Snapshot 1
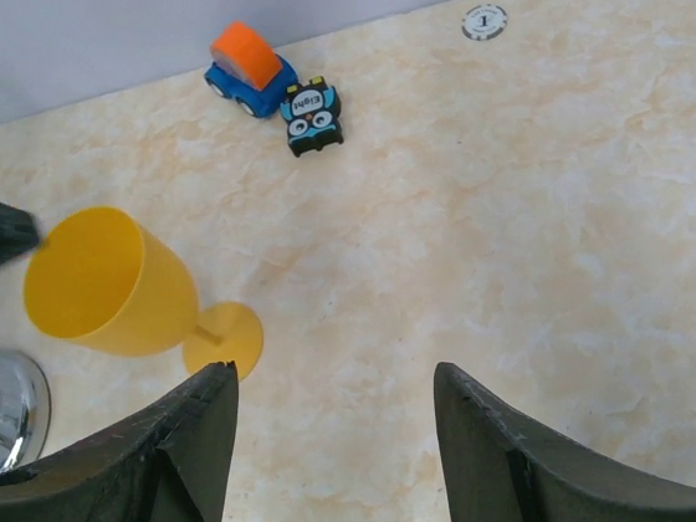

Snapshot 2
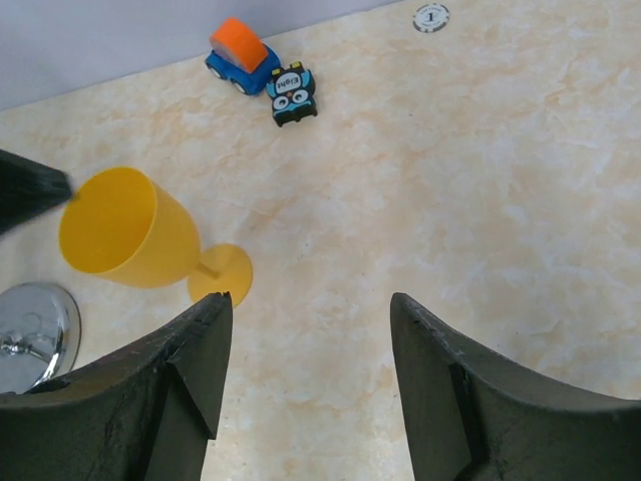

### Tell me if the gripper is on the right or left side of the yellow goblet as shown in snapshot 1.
right

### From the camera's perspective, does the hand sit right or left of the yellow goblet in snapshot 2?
right

